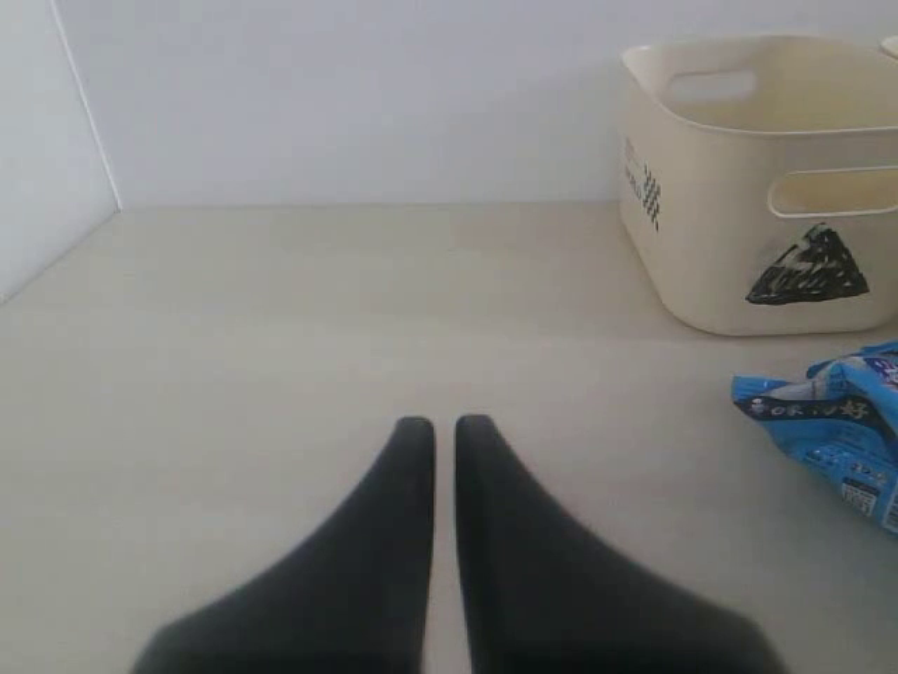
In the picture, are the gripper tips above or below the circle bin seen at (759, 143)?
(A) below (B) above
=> (A) below
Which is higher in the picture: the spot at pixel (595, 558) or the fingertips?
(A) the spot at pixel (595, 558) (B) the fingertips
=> (B) the fingertips
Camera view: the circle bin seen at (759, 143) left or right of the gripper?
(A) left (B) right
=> (B) right
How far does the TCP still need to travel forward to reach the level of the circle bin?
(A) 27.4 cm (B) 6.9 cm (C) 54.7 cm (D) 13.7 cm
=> (A) 27.4 cm
